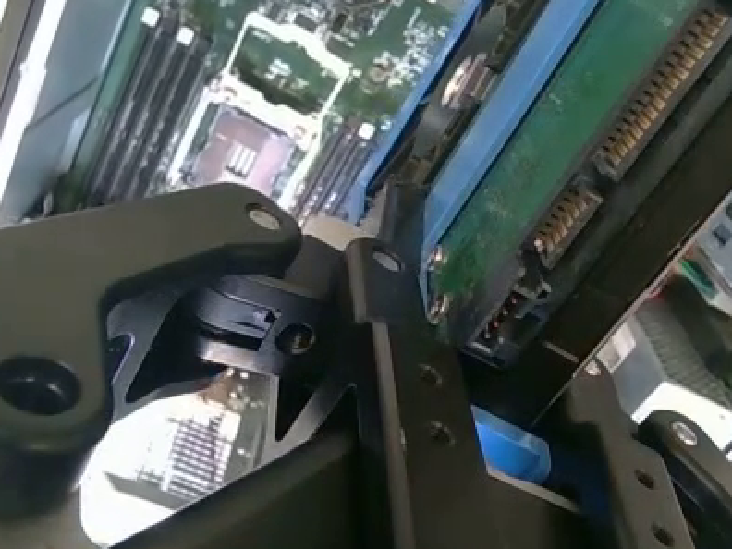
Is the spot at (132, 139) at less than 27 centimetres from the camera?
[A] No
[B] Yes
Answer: [A] No
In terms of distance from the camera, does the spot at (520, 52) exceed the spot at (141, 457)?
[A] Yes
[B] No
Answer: [B] No
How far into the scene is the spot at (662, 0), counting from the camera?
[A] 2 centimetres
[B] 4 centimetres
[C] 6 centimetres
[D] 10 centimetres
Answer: [D] 10 centimetres
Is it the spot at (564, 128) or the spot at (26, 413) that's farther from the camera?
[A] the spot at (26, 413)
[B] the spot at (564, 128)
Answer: [B] the spot at (564, 128)
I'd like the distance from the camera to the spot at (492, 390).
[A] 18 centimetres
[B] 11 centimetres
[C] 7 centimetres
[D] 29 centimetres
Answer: [B] 11 centimetres
